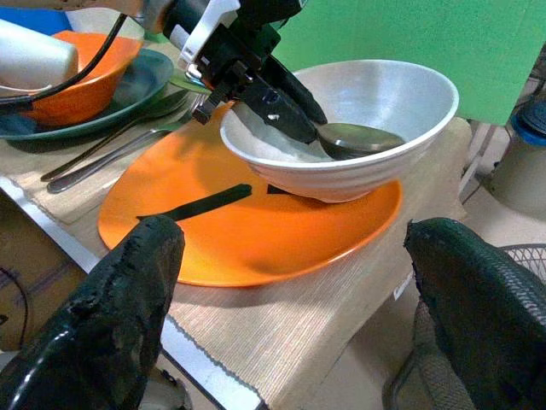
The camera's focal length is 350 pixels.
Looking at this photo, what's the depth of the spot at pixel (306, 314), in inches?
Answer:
7.6 in
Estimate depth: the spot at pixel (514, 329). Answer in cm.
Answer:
6.0 cm
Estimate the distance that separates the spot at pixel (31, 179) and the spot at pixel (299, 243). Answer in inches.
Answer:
10.0 in
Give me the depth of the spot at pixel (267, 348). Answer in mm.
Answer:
180 mm
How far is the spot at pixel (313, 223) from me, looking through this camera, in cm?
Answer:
23.7 cm
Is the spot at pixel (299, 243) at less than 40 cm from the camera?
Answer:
yes
